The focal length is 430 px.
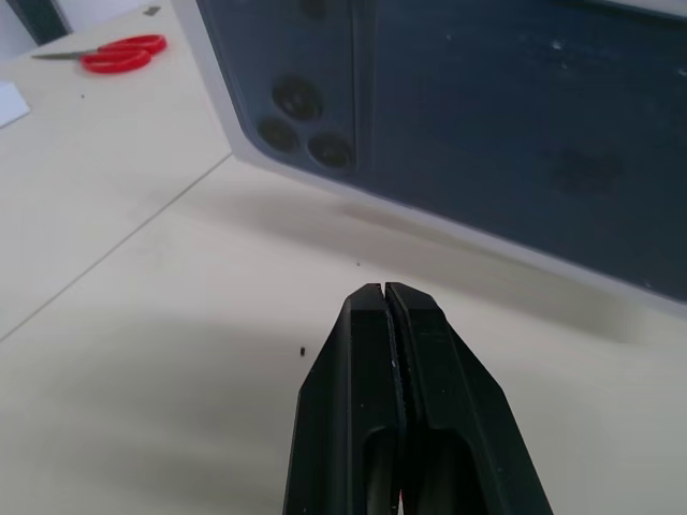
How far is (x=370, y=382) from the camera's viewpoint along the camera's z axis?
0.206 ft

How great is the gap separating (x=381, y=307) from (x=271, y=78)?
8.3cm

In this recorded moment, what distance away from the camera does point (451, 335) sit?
72 mm

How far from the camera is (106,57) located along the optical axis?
41.9 cm

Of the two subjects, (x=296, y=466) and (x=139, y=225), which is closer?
(x=296, y=466)

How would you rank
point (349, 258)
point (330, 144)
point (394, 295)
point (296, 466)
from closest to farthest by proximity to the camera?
point (296, 466) → point (394, 295) → point (330, 144) → point (349, 258)

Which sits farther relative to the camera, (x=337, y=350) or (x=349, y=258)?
(x=349, y=258)

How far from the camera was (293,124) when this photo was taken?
0.133 meters

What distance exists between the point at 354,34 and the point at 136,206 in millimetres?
195

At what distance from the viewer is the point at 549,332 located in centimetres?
16.5

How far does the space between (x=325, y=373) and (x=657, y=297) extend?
11.5cm

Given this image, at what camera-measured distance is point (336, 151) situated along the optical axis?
134mm

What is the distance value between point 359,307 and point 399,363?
0.014 metres

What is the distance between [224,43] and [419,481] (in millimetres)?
122

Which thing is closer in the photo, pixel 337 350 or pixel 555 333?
pixel 337 350

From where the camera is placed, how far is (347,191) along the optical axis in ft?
0.493

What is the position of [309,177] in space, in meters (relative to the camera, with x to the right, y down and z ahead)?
(-0.012, -0.030, 0.155)

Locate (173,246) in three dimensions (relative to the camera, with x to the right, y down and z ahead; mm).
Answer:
(-91, -7, 227)

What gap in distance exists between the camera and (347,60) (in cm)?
11.7

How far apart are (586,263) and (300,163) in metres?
0.098

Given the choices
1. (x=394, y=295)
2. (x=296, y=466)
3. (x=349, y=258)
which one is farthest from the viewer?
(x=349, y=258)

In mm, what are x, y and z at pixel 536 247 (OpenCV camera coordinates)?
(60, -4, 131)

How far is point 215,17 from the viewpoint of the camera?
0.382ft
